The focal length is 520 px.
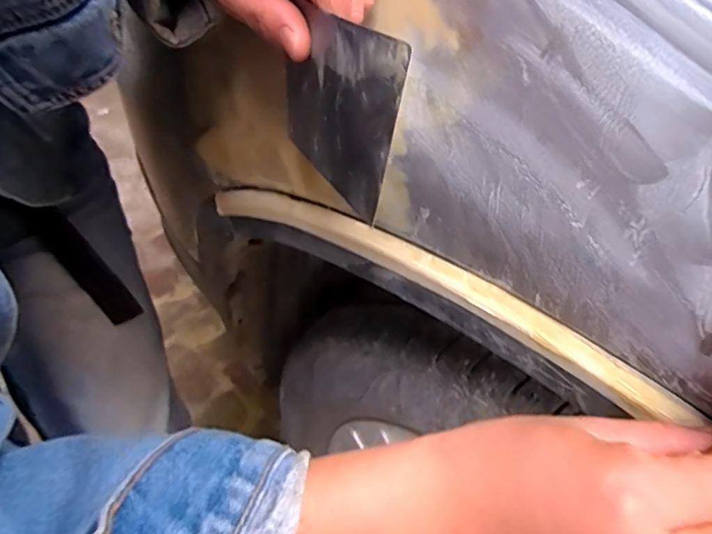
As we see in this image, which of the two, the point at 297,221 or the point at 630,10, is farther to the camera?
the point at 297,221

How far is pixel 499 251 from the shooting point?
26.5cm

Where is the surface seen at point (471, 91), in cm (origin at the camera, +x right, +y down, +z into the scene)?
(5.8, -8.8, 25.0)

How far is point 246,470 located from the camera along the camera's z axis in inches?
8.48

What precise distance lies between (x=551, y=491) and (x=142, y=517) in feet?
0.479

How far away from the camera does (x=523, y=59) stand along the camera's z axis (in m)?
0.229

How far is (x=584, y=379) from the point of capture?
259 millimetres

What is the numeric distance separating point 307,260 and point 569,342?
0.470m

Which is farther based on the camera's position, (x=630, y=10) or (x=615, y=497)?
(x=630, y=10)

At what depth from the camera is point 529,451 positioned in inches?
7.81

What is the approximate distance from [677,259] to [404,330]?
12.64 inches

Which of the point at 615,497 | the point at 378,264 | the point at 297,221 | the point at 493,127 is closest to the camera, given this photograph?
the point at 615,497

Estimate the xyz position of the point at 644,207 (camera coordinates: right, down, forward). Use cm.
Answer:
(12.1, -2.5, 20.4)

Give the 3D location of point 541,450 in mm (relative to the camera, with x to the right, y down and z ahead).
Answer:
(72, 71, 196)

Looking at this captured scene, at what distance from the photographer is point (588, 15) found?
205 millimetres

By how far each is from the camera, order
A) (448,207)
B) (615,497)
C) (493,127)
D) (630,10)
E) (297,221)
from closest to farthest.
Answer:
(615,497) → (630,10) → (493,127) → (448,207) → (297,221)

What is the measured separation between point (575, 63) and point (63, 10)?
0.232 meters

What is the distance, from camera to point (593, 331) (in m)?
0.247

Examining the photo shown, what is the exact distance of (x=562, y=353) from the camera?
0.858ft

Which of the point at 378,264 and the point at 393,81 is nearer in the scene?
the point at 393,81

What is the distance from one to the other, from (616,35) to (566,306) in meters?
0.126

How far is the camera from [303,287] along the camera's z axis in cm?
73.7
